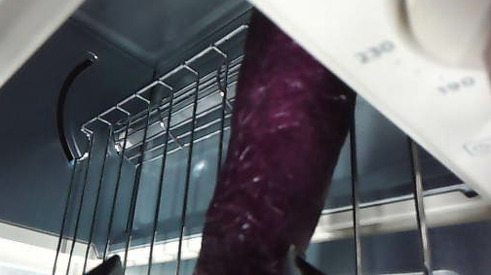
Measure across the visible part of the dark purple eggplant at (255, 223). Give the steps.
True span ≈ 3.3 cm
Opposite edges: (207, 212), (310, 237)
Apparent span = sqrt((310 - 207)^2 + (237 - 212)^2) = 106 px
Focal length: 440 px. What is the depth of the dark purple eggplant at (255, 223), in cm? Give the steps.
Depth = focal length * true span / apparent span = 440 * 3.3 / 106 = 13.7 cm
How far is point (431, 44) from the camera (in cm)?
6.8
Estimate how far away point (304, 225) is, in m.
0.131
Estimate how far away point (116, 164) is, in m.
0.365
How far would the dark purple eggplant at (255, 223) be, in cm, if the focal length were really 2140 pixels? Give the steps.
Depth = focal length * true span / apparent span = 2140 * 3.3 / 106 = 66.6 cm
